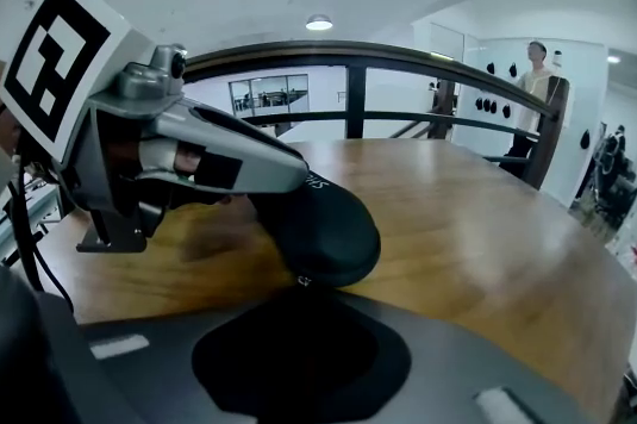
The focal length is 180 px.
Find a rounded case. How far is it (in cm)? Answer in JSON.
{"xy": [320, 228], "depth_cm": 10.8}
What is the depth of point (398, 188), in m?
0.23
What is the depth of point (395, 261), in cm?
13.4
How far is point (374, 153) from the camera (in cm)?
36.4
